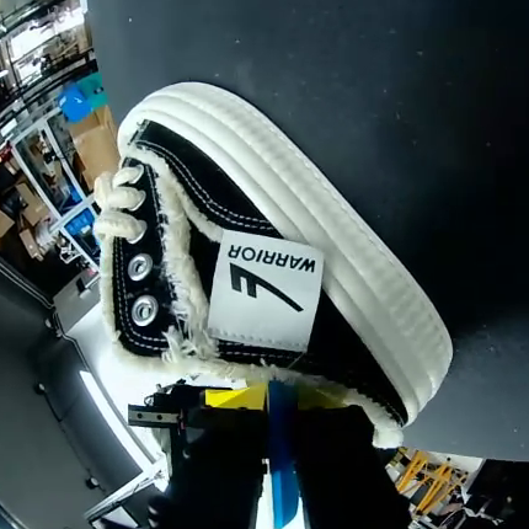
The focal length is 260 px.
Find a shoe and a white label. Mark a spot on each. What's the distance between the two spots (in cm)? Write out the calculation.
Shoe: at (212, 172), depth ≈ 9.9 cm
White label: at (268, 277), depth ≈ 8.3 cm
Offset in the image plane ≈ 5.0 cm
Depth offset = 9.9 - 8.3 = 1.6 cm
Total distance = √(offset in the image plane² + depth offset²) = √(5.0² + 1.6²) = 5.2 cm
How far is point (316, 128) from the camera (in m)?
0.087
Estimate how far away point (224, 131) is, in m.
0.097
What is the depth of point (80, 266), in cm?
277.8
